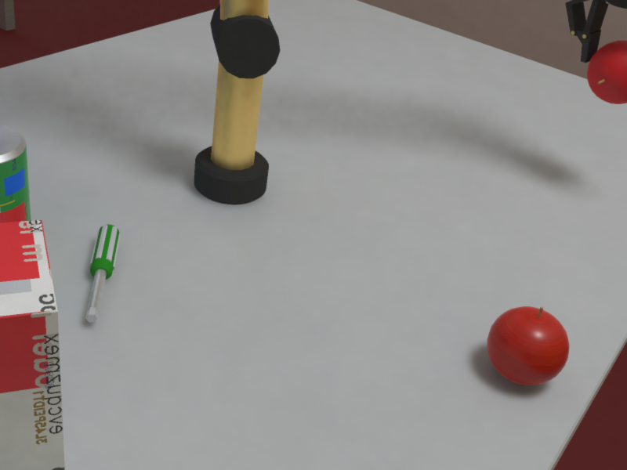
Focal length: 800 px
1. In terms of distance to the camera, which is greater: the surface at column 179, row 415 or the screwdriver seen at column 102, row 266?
The screwdriver seen at column 102, row 266.
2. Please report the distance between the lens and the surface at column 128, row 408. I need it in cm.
About 59.3 centimeters.
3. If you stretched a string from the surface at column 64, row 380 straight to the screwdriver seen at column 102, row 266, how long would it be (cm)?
About 12.5 centimeters.
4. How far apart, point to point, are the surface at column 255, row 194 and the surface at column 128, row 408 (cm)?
About 32.0 centimeters.
